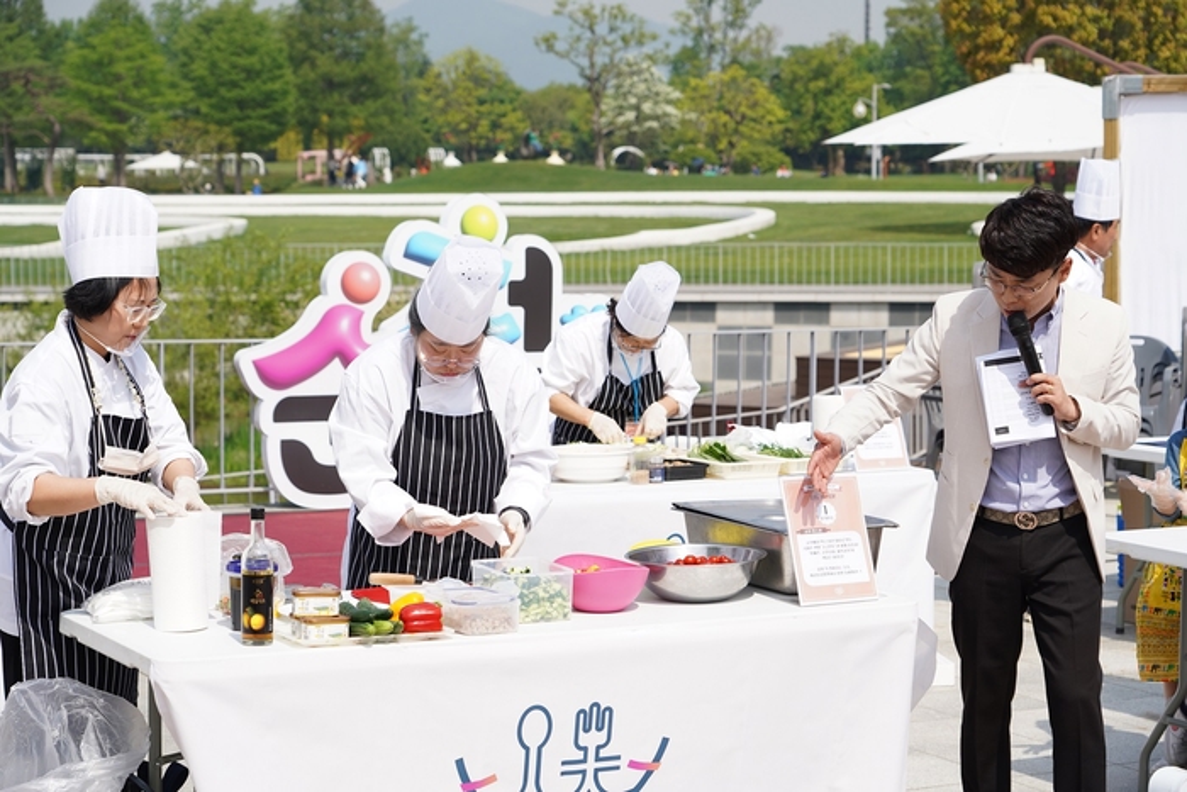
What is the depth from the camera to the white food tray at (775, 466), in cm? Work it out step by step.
Edges: (742, 462), (807, 465)
Physical span across the view ≈ 23.9 cm
Span in pixels = √((807 - 742)² + (465 - 462)²) = 65 px
Focal length ≈ 1630 px
Distance = focal length × physical span / span in pixels = 1630 × 23.9 / 65 = 599.3 cm
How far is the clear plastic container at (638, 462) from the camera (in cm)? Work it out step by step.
Edges: (641, 436), (638, 484)
Physical span across the view ≈ 17.4 cm
Span in pixels = √((641 - 638)² + (484 - 436)²) = 48 px
Distance = focal length × physical span / span in pixels = 1630 × 17.4 / 48 = 590.9 cm
